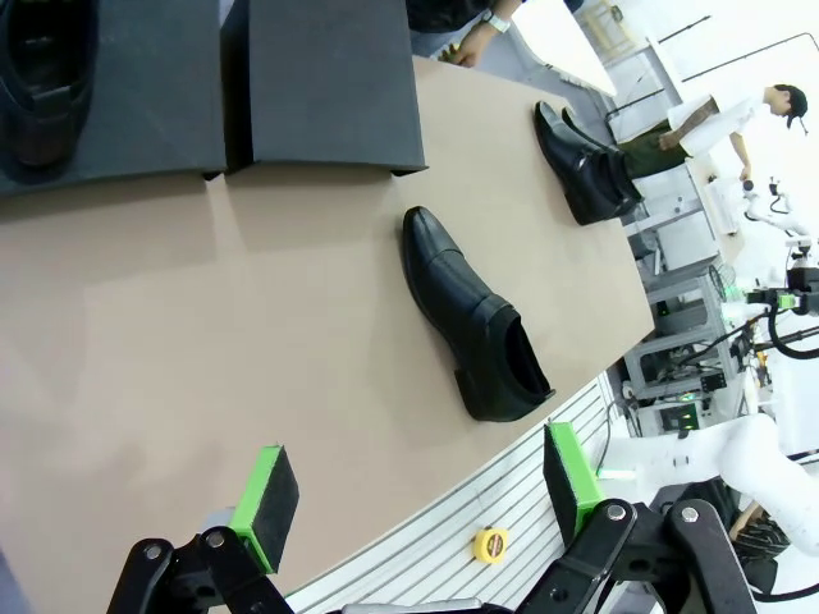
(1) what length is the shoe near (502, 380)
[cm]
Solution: 26.8 cm or so.
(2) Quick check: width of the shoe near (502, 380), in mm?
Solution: Looks like 82 mm.
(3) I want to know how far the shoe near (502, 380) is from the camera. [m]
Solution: 0.485 m from the camera.
